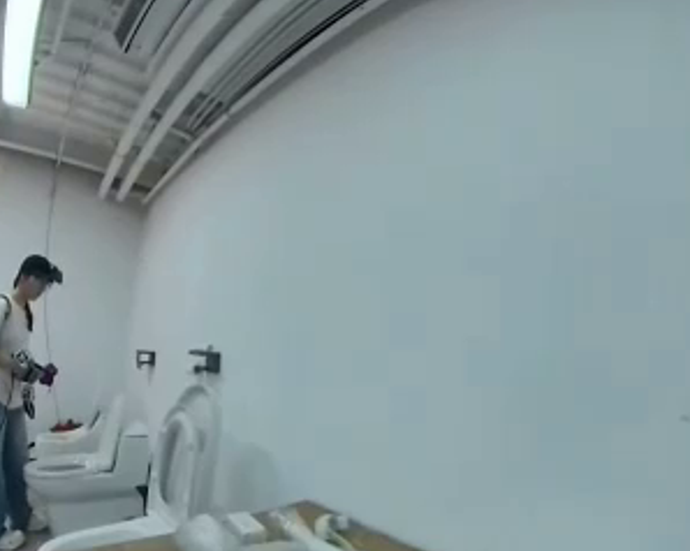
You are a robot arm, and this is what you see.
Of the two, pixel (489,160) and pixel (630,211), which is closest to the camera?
Pixel (630,211).
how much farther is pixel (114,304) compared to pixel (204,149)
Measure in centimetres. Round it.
42 cm.
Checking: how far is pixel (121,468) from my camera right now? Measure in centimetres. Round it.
165 cm.
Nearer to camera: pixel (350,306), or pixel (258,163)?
Pixel (350,306).
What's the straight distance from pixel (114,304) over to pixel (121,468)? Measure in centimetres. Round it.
172 cm.
